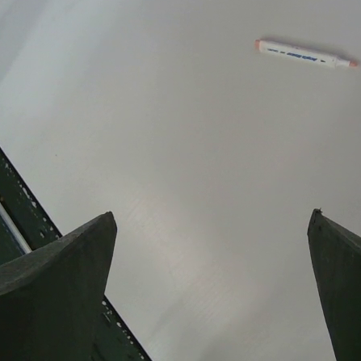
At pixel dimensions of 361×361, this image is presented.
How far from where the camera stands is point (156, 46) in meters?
0.450

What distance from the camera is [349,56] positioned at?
345 millimetres

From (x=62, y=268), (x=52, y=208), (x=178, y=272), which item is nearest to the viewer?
(x=62, y=268)

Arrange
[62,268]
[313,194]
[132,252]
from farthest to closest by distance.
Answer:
[132,252] > [313,194] > [62,268]

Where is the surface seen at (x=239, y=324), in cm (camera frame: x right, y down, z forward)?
(6.4, 15.6, 37.2)

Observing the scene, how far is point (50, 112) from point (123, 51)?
141mm

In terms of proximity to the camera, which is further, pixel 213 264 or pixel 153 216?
pixel 153 216

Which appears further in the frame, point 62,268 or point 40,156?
point 40,156

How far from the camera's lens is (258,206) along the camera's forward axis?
0.375 metres

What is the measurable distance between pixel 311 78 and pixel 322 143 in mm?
72

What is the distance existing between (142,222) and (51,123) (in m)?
0.209

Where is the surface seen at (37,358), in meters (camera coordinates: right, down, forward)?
(-0.034, 0.043, 0.087)

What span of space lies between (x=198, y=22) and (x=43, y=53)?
9.88 inches

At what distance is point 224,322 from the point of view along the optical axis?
380mm

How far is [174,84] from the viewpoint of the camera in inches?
17.12

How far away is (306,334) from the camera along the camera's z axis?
0.341m

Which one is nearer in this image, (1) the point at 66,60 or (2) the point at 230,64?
(2) the point at 230,64

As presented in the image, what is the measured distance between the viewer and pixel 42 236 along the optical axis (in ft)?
1.656

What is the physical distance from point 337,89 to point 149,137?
226 mm

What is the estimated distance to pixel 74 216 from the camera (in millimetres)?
485

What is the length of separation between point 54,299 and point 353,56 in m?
0.363

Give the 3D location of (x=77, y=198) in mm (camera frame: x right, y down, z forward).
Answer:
(-138, 24, 486)

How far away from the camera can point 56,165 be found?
50.6 cm
